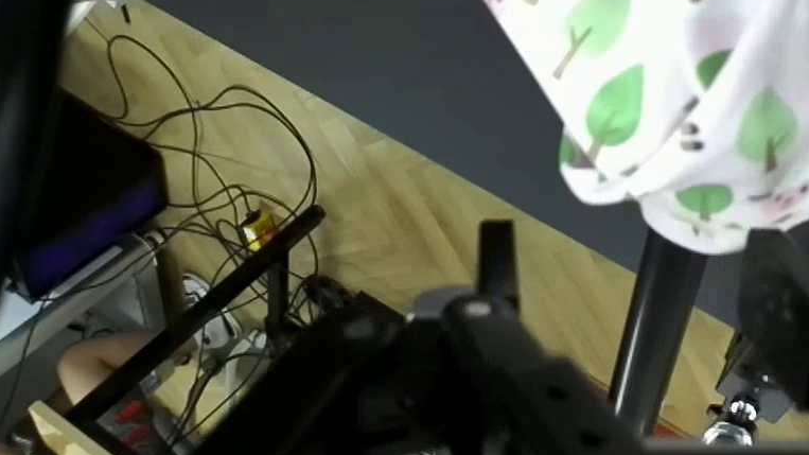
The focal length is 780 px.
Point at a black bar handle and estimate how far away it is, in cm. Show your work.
Position in the image: (657, 326)
Opposite edges: (624, 325), (681, 342)
Size in pixels = sqrt((681 - 624)^2 + (342 - 325)^2) = 59 px
Real size ≈ 2.0 cm
Distance from the camera = focal length * real size / size in pixels = 780 * 2.0 / 59 = 26.4 cm
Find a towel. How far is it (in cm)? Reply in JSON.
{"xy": [753, 30], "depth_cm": 14.9}
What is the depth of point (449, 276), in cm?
206.0
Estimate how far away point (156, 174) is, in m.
2.50
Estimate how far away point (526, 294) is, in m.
1.93
